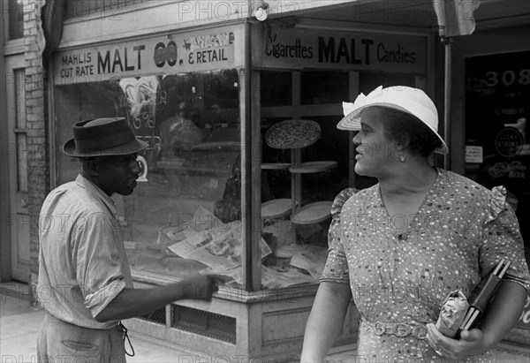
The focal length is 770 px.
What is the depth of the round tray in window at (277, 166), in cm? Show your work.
Opposite edges: (260, 166), (290, 166)
Physical size ~ 22.5 cm
Apparent size = 290 - 260 = 30 px
Depth = focal length * physical size / apparent size = 770 * 22.5 / 30 = 577.5 cm
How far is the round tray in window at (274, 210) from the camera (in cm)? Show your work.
Opposite edges: (261, 210), (292, 207)
Physical size ~ 23.6 cm
Apparent size = sqrt((292 - 261)**2 + (210 - 207)**2) = 31 px
Depth = focal length * physical size / apparent size = 770 * 23.6 / 31 = 586.2 cm
